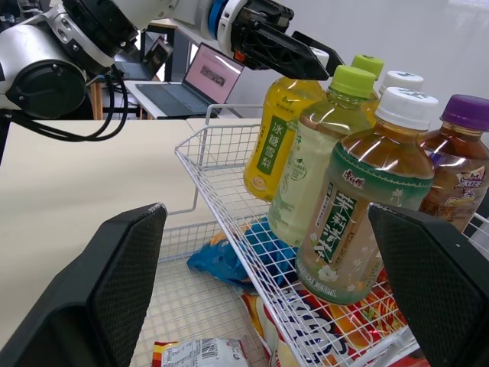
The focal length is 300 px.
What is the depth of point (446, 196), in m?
0.208
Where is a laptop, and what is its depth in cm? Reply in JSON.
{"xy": [212, 74], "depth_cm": 131.1}
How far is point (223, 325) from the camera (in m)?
0.344
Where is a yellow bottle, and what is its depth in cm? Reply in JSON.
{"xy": [289, 95], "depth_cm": 26.8}
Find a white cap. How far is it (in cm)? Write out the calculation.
Position in the image: (405, 107)
Edges: (381, 98), (430, 116)
Size in the image = sqrt((430 - 381)^2 + (116 - 98)^2) = 52 px
Actual size ≈ 3.2 cm
Distance = focal length * actual size / size in the image = 300 * 3.2 / 52 = 18.5 cm
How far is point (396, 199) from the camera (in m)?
0.183
